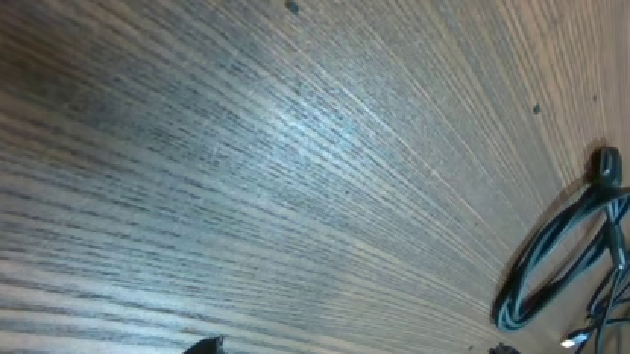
When the point at (103, 18) and the point at (604, 152) are compared by distance to the camera, the closer is the point at (103, 18).
Seen from the camera, the point at (542, 40) lies at a depth of 16.9 cm.
The z-distance from the camera to the point at (296, 278) is 15.4 cm.
Of the pair the point at (617, 149) and the point at (327, 102), the one farther out is the point at (617, 149).
Straight-line distance, the point at (103, 18) to the point at (542, 40): 14.4 cm.
The camera sees the point at (595, 40) at a depth of 19.3 cm.
A string stretched from the point at (595, 40) to the point at (327, 102) would measure 13.8 cm.
